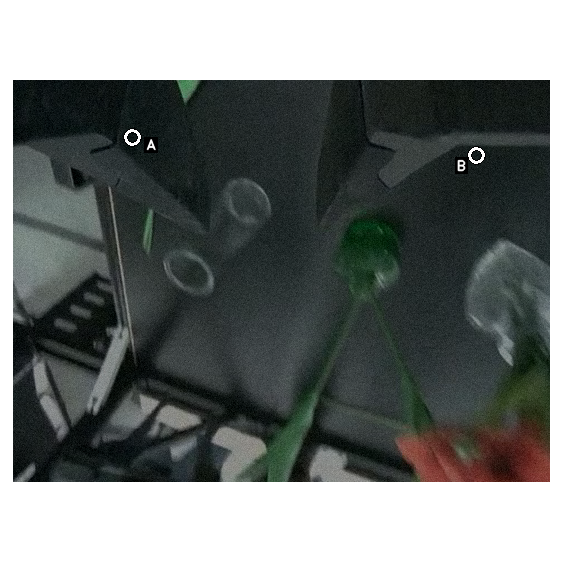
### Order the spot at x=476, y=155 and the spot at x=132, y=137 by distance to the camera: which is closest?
the spot at x=132, y=137

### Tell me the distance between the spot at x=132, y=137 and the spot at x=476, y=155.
35.2 centimeters

